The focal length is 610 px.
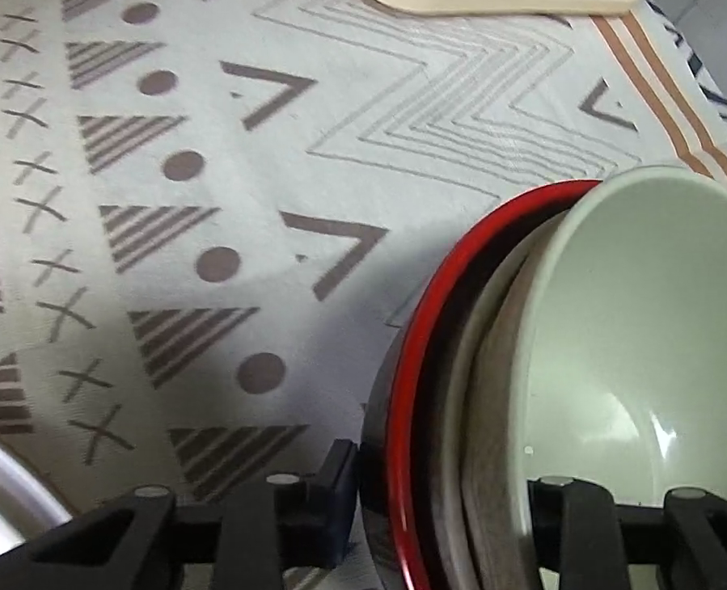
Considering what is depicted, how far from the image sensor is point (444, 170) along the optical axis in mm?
268

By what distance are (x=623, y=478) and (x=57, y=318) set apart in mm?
209

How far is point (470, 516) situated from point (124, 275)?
0.157 meters

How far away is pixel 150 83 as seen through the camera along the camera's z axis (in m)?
0.241

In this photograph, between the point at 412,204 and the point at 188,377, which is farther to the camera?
the point at 412,204

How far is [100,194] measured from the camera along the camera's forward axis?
0.218 m

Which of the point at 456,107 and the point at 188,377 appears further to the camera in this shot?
the point at 456,107

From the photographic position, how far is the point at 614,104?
32.9 cm

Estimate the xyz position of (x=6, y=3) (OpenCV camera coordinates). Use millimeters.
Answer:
(-181, -143, 233)

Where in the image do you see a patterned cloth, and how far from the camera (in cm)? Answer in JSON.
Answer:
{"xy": [235, 111], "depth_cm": 24.9}

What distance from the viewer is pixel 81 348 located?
19.5cm

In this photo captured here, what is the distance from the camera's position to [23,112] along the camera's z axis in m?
0.218

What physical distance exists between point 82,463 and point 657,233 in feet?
0.664

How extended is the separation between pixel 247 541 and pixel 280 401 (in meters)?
0.131

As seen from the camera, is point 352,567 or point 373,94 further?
point 373,94

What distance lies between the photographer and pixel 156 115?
0.237 metres

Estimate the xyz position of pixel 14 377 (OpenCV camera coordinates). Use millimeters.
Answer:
(-123, 28, 183)

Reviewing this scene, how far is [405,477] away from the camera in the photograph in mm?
117
